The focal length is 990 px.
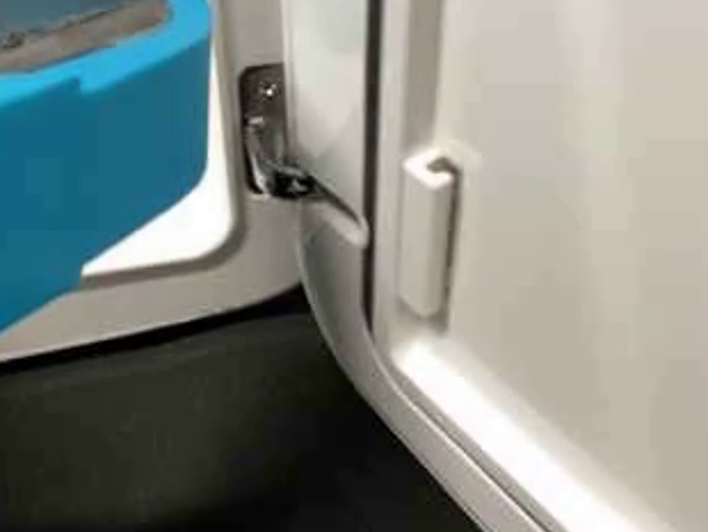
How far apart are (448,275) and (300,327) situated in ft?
0.239

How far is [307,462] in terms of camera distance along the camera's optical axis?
22.8 centimetres

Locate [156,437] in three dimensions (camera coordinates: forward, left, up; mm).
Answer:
(231, 45, -39)

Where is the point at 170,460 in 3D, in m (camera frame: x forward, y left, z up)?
(0.227, 0.041, -0.043)

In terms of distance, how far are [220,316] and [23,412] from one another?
0.168 ft

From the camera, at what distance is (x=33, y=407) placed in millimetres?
236

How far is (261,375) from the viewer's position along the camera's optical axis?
0.801 ft

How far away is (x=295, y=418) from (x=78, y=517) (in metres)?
0.052

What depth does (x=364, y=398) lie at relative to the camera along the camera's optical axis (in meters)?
0.236

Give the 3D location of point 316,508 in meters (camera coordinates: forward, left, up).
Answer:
(0.220, 0.008, -0.051)

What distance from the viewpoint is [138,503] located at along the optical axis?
22.0cm

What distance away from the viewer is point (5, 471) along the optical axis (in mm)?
224

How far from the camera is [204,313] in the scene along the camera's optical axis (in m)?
0.250

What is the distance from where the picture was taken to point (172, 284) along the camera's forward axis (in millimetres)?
244

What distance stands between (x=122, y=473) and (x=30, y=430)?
0.084 ft

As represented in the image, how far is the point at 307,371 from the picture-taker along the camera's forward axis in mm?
246
